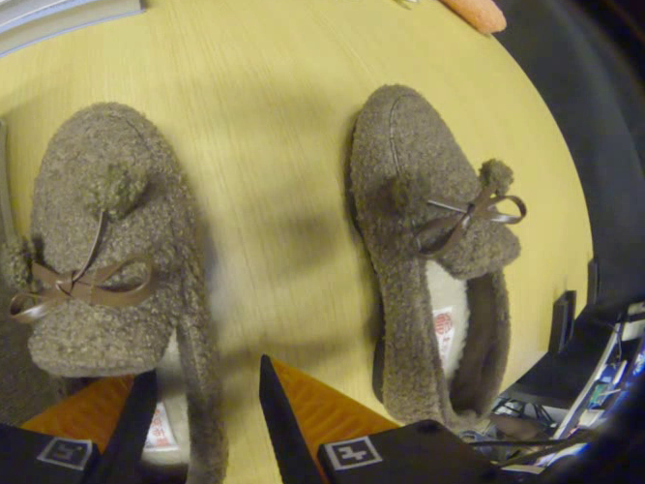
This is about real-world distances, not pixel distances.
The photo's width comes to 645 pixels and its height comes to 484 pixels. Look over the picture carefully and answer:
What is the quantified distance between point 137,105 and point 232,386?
21.0 centimetres

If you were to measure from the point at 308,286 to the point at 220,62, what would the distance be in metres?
0.192

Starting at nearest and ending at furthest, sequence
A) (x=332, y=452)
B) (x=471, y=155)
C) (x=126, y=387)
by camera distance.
(x=332, y=452), (x=126, y=387), (x=471, y=155)

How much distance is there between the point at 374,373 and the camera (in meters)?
0.187

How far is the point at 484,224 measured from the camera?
0.143m

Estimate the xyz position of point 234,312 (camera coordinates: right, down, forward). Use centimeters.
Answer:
(-4.6, 4.4, 16.4)

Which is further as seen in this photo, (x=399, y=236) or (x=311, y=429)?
(x=399, y=236)

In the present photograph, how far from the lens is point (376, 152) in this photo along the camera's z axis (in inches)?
6.67

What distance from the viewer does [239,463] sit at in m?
0.145

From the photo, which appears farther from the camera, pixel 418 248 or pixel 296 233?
pixel 296 233

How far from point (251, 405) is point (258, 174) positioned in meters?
0.157

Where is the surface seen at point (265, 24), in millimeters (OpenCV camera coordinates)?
(-29, -220, 216)

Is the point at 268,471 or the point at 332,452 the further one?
the point at 268,471

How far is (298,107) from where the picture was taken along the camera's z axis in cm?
20.7

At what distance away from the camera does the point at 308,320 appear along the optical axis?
0.584ft

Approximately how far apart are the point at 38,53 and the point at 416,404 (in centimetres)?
39.0

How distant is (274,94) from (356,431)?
225mm

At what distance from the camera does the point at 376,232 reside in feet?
0.571

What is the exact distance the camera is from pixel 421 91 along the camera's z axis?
263 millimetres

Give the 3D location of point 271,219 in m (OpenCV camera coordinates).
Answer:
(-0.029, -0.015, 0.182)

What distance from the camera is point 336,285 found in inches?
7.43

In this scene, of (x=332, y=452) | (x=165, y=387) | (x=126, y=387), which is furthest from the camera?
(x=165, y=387)

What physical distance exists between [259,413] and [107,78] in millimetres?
275
